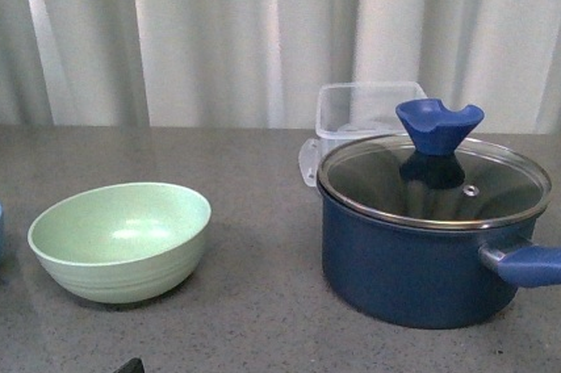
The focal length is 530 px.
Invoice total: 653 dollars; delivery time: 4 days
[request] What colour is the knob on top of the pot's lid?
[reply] Blue
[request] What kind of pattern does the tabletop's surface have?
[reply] Fine speckles
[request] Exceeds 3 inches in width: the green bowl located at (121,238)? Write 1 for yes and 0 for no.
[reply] 1
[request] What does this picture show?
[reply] A pale green bowl, a dark blue pot with a glass lid and a clear plastic container sit on a grey surface in front of a white curtain.
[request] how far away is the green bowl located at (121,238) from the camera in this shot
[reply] Around 17.8 inches.
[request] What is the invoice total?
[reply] 653 dollars
